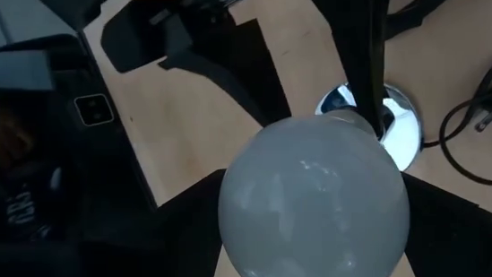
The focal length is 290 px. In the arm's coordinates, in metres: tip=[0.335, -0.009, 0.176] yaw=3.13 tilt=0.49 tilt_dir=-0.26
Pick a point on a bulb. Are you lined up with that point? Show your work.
Bulb: pixel (315, 216)
Spot straight below the gripper: (308, 180)
Gap right in the picture ≈ 0.015 m
Gap up in the picture ≈ 0.004 m
Picture right, in the arm's axes = (cos(yaw), sin(yaw)) = (cos(3.13), sin(3.13)) = (-1.000, 0.012)
Picture up, in the arm's axes = (-sin(yaw), cos(yaw)) = (-0.012, -1.000)
Move = gap right · picture right + gap up · picture up = 0.015 · (-1.000, 0.012) + 0.004 · (-0.012, -1.000) = (-0.015, -0.004) m
Goal = tip + move = (0.335, -0.009) + (-0.015, -0.004) = (0.320, -0.013) m
Length of the move = √((-0.015)² + (-0.004)²) = 0.016 m
Lined up (within 0.02 m)? 0.016 < 0.02, so yes
